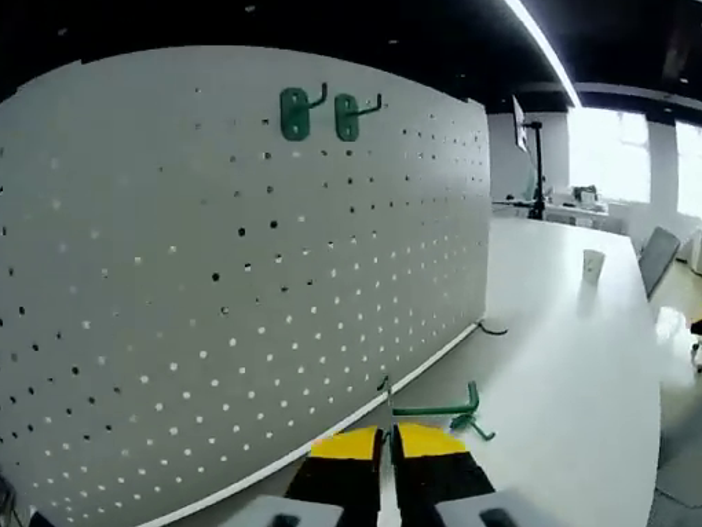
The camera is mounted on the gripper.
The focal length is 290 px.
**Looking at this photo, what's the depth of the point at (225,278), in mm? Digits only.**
192

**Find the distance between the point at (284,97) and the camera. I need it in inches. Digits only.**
7.6

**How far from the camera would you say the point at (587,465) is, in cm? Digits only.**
16.3

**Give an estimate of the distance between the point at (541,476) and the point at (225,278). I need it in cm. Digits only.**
32.7

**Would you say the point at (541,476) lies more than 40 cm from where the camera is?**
No

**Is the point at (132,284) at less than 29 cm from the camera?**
Yes

